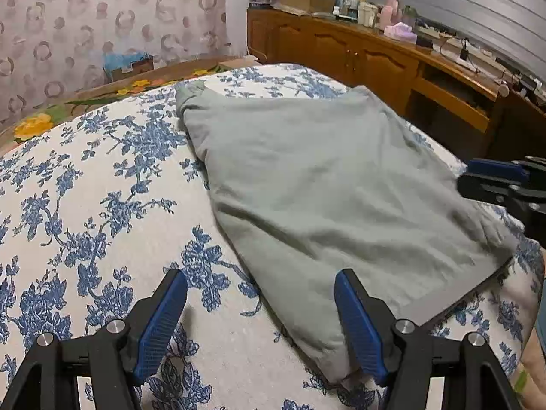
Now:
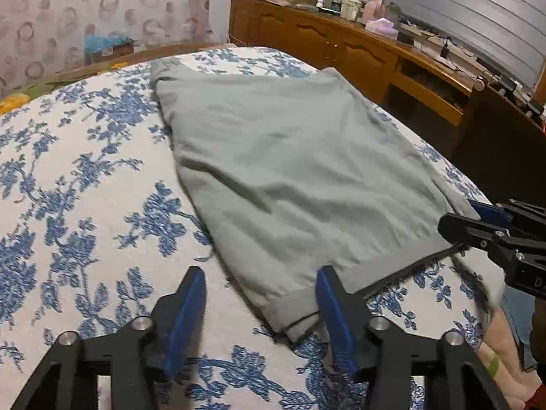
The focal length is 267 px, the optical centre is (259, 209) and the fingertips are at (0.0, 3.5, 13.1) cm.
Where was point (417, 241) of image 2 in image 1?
[460, 273]
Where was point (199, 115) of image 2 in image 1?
[233, 151]
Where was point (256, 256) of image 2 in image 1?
[306, 308]
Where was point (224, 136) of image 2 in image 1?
[261, 175]
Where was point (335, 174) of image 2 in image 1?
[380, 213]
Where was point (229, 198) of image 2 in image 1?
[274, 247]
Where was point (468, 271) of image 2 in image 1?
[506, 301]
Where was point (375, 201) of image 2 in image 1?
[422, 240]
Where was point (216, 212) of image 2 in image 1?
[261, 262]
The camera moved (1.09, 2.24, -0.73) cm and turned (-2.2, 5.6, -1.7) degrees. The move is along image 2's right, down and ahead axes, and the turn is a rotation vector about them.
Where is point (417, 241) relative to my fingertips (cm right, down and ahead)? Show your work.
Match in image 1: (460, 273)
Lens distortion: too large to triangulate
Depth ≈ 15.9 cm
Right of the camera ≈ 10.8 cm
Down from the camera ≈ 2.2 cm
From the fingertips = (right, down, depth) − fingertips = (10.8, 2.2, 15.9) − (0.0, 3.5, 13.1) = (10.8, -1.3, 2.8) cm
If I closed now, would that point be between the fingertips? no
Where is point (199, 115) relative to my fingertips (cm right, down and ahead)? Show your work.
Match in image 1: (233, 151)
Lens distortion: too large to triangulate
Depth ≈ 20.6 cm
Right of the camera ≈ -4.9 cm
Down from the camera ≈ -7.8 cm
From the fingertips = (right, down, depth) − fingertips = (-4.9, -7.8, 20.6) − (0.0, 3.5, 13.1) = (-4.9, -11.3, 7.5) cm
If I closed now, would that point be between the fingertips? no
